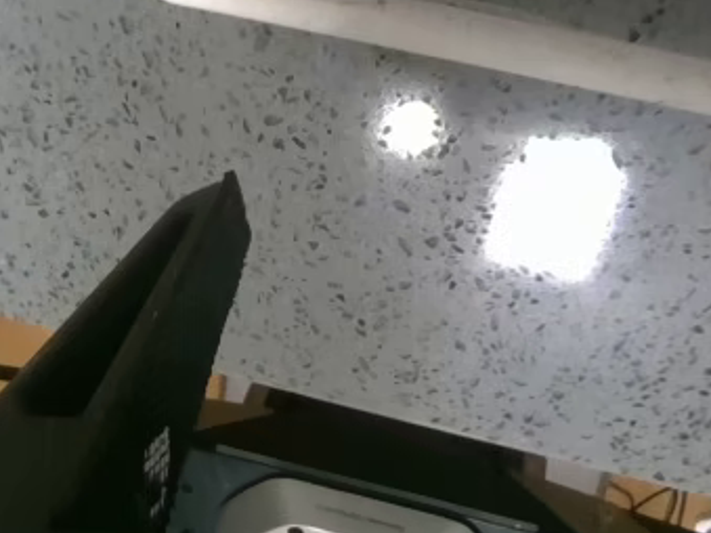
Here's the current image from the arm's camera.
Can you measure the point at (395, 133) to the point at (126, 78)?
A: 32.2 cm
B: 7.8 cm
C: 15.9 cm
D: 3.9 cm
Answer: B: 7.8 cm
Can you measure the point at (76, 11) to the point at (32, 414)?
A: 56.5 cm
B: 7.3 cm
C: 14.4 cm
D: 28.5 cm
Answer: C: 14.4 cm
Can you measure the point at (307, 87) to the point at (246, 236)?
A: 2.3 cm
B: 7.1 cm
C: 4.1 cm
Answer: B: 7.1 cm
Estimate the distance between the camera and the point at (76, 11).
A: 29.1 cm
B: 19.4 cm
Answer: B: 19.4 cm
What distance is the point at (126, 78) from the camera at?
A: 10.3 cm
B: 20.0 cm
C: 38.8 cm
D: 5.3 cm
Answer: B: 20.0 cm
